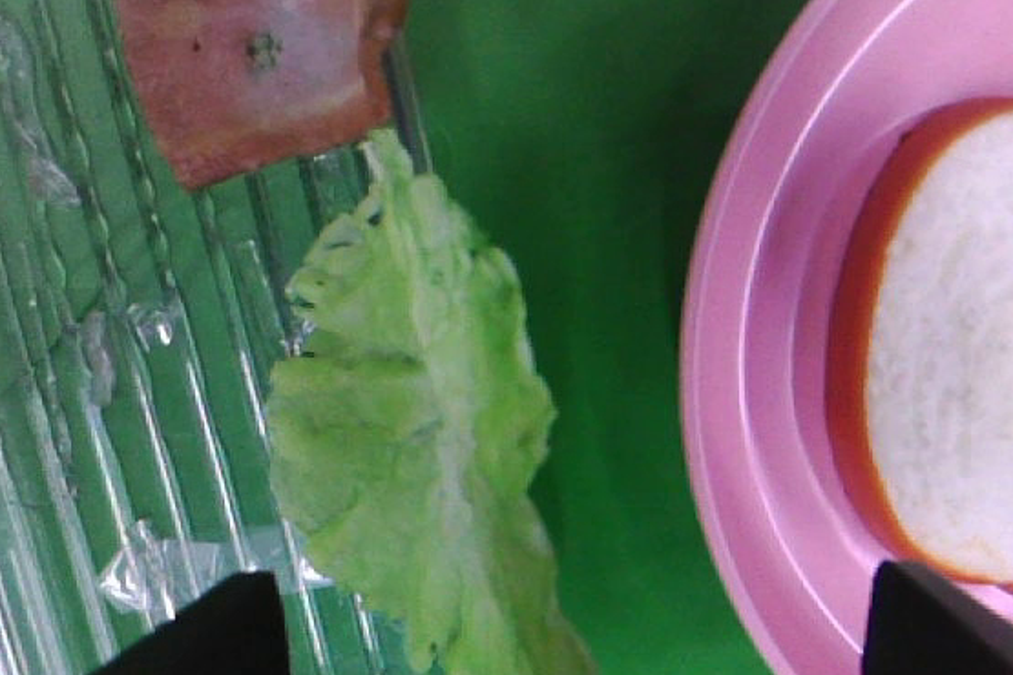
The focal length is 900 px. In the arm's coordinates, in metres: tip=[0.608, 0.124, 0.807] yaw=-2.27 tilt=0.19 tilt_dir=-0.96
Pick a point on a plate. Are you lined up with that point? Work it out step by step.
Plate: pixel (862, 64)
Going straight down, the gripper lands at: (549, 479)
Offset right in the picture ~ 0.057 m
Offset up in the picture ~ 0.085 m
Picture right, in the arm's axes = (cos(yaw), sin(yaw)) = (cos(-2.27), sin(-2.27)) = (-0.644, -0.765)
Picture up, in the arm's axes = (-sin(yaw), cos(yaw)) = (0.765, -0.644)
Move = offset right * picture right + offset up * picture up = 0.057 * (-0.644, -0.765) + 0.085 * (0.765, -0.644) = (0.028, -0.098) m
Goal = tip + move = (0.608, 0.124) + (0.028, -0.098) = (0.636, 0.026) m
Distance to move = sqrt(0.028**2 + (-0.098)**2) = 0.102 m
Lined up (within 0.02 m)? 0.102 >= 0.02, so no
